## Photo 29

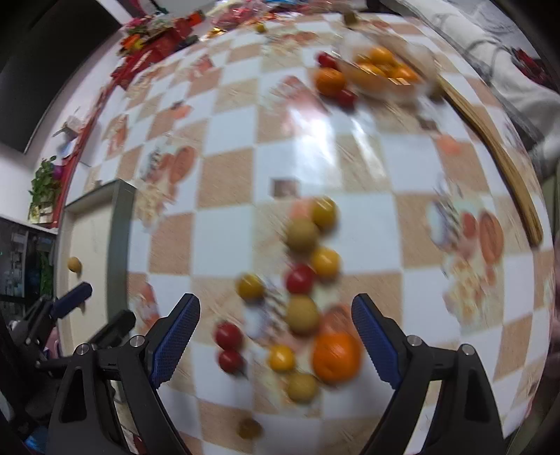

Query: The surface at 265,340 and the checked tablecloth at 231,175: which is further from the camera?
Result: The checked tablecloth at 231,175.
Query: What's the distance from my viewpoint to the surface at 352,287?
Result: 15.9cm.
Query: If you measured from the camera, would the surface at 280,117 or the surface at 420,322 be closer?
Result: The surface at 420,322.
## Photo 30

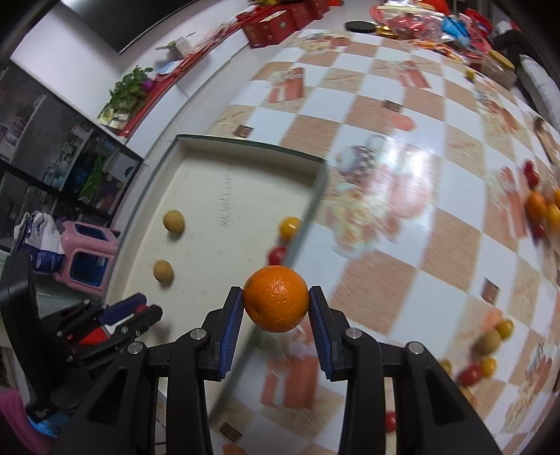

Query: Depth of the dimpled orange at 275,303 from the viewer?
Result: 10.3cm.
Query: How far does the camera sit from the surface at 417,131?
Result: 19.1cm.
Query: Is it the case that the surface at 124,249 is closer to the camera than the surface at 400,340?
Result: Nope.
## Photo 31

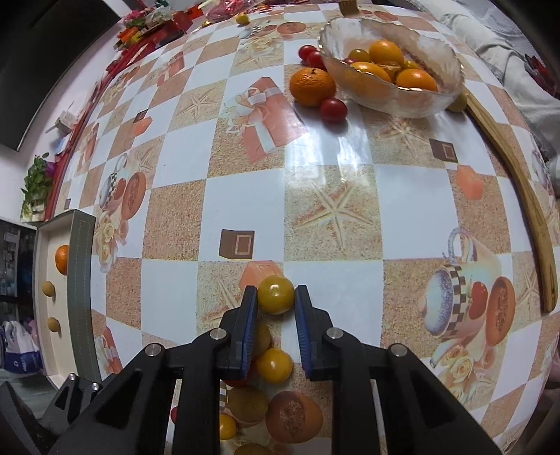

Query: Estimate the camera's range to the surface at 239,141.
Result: 16.3cm.
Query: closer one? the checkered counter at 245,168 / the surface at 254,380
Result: The surface at 254,380.
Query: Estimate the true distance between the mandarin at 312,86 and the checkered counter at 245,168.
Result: 8.2cm.
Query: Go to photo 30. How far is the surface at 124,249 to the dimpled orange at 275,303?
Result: 24.3cm.
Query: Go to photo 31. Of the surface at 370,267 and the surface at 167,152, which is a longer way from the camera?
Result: The surface at 167,152.
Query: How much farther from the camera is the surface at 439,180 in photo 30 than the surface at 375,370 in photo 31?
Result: 11.1cm.
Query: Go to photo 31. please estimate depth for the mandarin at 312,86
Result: 13.0cm.
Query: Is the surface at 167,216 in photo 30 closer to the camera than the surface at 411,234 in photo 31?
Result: Nope.
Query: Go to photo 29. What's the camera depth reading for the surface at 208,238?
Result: 20.1cm.
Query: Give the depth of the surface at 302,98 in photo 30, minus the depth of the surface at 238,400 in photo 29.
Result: 9.5cm.
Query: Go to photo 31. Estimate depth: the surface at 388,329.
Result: 11.1cm.
